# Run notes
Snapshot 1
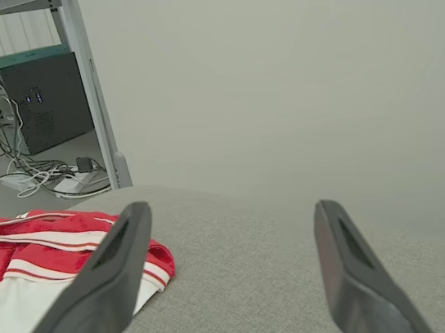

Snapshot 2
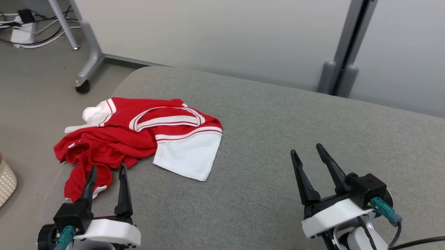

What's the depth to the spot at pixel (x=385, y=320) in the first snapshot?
7.0 centimetres
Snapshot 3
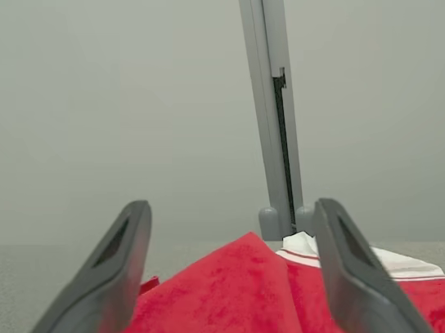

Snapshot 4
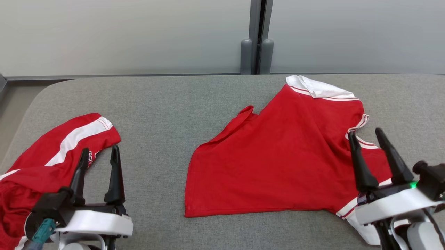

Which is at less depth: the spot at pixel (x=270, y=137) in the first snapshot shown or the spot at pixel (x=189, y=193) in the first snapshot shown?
The spot at pixel (x=189, y=193) in the first snapshot shown
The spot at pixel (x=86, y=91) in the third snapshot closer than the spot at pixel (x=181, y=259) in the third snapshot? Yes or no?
No
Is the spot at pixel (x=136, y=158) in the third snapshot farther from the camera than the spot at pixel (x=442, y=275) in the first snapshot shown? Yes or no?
Yes
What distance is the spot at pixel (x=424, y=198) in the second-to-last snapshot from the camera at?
69.3 centimetres
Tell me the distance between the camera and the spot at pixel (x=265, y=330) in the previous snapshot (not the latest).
27.9 centimetres
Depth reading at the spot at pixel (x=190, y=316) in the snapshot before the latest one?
29.5 centimetres
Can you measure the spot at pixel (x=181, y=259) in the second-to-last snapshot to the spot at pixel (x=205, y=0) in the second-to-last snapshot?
43.2 centimetres
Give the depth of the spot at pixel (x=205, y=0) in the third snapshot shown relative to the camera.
66.0 centimetres
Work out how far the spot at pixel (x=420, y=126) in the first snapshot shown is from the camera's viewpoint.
64.5 centimetres
